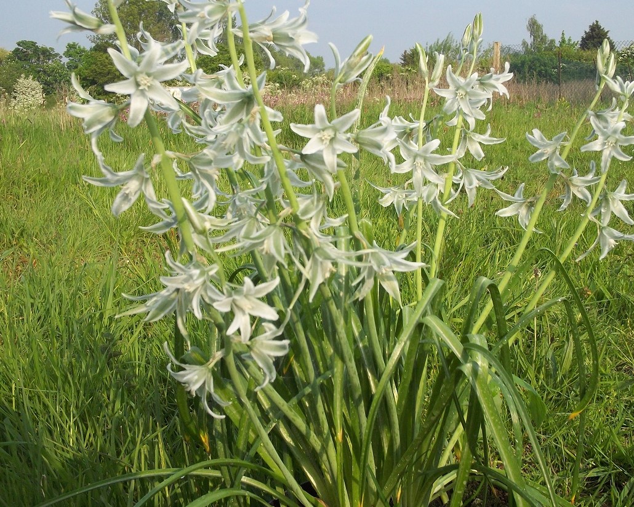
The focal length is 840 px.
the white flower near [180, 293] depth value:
53.7cm
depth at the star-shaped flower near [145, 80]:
52.6cm
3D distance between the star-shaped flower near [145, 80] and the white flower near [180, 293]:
13.5cm
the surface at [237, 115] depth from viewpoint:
53.3cm
